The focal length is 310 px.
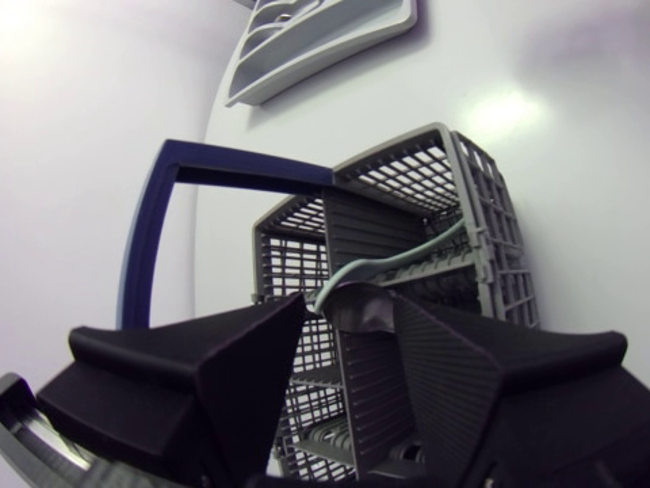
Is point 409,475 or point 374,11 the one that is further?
point 374,11

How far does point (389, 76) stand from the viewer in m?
0.286

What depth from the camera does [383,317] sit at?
0.456ft

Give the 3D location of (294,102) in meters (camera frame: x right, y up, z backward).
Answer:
(-0.047, 0.204, -0.412)

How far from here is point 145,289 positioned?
3.33 inches

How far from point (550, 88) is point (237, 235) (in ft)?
1.512

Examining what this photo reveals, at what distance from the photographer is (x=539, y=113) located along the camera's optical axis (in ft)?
0.568

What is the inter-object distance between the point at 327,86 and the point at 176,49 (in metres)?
0.669

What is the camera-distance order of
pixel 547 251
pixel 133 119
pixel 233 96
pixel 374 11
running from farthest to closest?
pixel 133 119 → pixel 233 96 → pixel 374 11 → pixel 547 251

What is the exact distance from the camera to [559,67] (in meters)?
0.156

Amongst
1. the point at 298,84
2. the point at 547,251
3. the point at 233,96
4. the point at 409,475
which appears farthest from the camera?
the point at 233,96

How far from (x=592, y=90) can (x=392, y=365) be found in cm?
23.9

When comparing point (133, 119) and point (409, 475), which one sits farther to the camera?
point (133, 119)

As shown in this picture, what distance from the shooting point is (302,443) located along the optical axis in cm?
17.8

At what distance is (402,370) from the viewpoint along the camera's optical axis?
0.540 ft

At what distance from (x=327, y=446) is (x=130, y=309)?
15.5cm

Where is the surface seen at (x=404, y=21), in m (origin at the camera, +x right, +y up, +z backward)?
(0.074, 0.217, -0.235)

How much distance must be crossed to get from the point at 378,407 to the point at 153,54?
37.08 inches

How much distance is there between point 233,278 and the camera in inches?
19.10

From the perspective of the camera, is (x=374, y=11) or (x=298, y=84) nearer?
(x=374, y=11)

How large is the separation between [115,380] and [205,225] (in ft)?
1.996

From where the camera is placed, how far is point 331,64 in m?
0.350

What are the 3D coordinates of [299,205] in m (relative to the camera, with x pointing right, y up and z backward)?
(-0.016, 0.024, -0.188)
